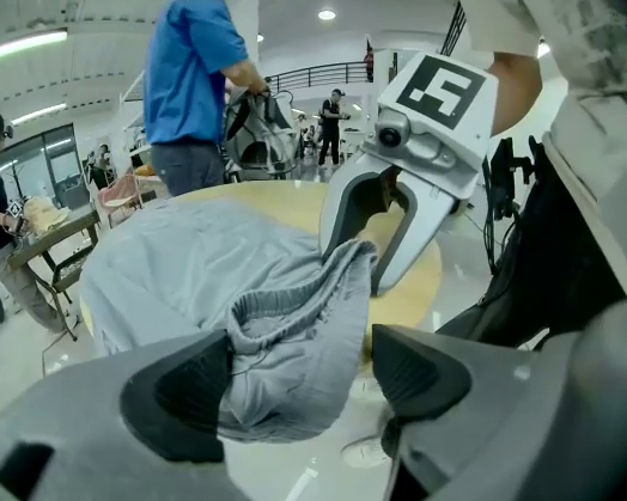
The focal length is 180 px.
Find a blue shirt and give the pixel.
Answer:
[188,72]

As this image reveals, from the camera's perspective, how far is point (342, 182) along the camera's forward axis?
0.520ft

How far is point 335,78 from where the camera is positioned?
15.855ft

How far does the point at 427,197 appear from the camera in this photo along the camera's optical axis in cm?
11.8

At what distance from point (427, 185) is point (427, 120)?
4.7cm

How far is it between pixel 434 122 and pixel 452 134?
0.047 feet

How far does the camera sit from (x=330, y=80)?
4.955 meters

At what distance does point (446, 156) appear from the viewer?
0.104 meters

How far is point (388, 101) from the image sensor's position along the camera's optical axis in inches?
4.21

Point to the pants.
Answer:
(206, 263)

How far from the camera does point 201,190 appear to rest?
465 millimetres

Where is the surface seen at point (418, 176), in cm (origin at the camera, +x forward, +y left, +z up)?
(12.2, -8.0, 5.5)

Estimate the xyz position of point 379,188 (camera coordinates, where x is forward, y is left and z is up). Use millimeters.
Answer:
(160, -63, 58)

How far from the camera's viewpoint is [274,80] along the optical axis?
18.444ft
